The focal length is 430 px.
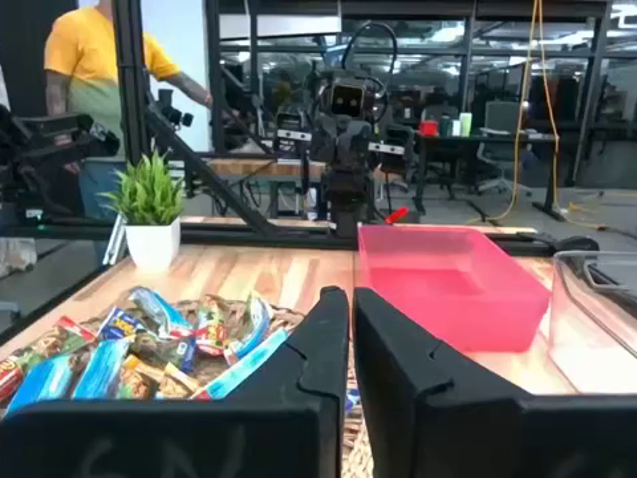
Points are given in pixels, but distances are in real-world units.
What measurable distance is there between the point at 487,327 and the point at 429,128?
3.862 meters

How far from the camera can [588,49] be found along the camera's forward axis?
4.416 m

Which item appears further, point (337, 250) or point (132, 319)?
point (337, 250)

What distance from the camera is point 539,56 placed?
14.567 feet

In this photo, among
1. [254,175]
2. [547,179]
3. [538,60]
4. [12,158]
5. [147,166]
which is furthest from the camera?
[547,179]

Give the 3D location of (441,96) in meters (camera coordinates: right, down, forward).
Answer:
(1.322, -1.540, 4.636)

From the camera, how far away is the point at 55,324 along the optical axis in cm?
48.2

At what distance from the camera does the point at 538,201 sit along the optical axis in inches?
193.45

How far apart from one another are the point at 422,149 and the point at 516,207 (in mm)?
1311

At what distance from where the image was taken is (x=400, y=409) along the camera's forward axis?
70 mm

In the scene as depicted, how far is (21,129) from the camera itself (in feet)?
2.296

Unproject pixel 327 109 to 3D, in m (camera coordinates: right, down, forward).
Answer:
(0.012, -0.179, 0.595)

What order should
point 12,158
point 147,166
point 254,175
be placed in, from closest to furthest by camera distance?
point 147,166
point 12,158
point 254,175

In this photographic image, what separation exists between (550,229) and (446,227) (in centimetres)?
363.9

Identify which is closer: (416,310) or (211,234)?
(416,310)

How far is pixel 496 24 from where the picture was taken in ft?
14.505

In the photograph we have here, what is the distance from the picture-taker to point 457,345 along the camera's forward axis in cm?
45.4

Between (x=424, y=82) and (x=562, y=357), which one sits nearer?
(x=562, y=357)

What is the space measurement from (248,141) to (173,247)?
1570 mm

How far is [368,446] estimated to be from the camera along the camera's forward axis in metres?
0.322

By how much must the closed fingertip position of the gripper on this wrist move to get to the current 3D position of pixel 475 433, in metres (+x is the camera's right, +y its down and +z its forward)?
(0.007, 0.003, -0.063)

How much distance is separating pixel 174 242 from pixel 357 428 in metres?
0.439

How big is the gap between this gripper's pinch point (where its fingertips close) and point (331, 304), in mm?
17

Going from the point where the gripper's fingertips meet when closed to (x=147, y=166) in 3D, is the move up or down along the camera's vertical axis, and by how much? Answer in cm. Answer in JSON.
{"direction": "up", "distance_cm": 12.6}

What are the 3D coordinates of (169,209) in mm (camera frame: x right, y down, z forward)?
(-221, -44, 636)

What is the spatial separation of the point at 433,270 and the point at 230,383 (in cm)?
41.5

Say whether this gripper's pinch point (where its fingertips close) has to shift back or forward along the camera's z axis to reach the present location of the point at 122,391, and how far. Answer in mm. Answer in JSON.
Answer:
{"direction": "forward", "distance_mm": 229}
